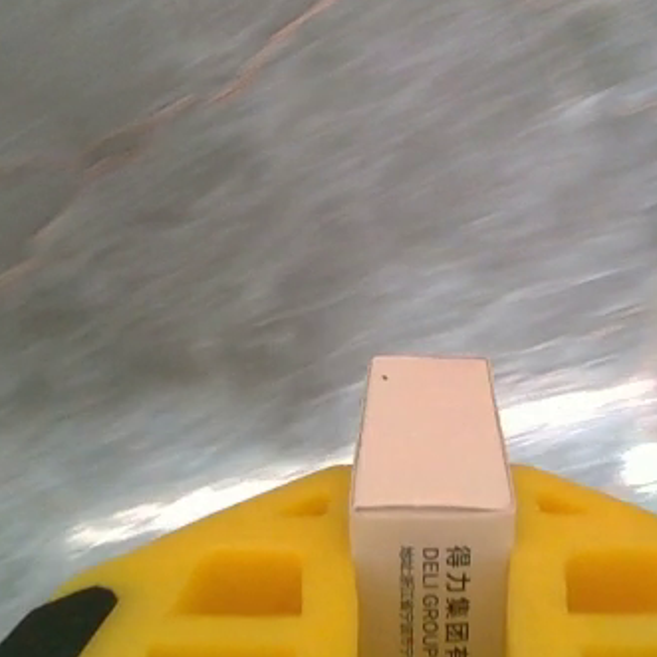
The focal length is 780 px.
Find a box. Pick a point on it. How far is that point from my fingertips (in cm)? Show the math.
Where the fingertips would meet: pixel (430, 507), depth ≈ 9.4 cm
Box: pixel (433, 493), depth ≈ 7.0 cm
Forward = object depth - fingertip depth = 7.0 - 9.4 = -2.4 cm
Right of the fingertips ≈ 0.0 cm
Down from the fingertips ≈ -1.0 cm
Distance = sqrt(forward^2 + right^2 + down^2) = sqrt((-2.4)^2 + 0.0^2 + (-1.0)^2) = 2.6 cm
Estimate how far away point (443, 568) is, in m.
0.070
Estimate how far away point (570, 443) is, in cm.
16.4
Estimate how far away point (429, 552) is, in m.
0.069
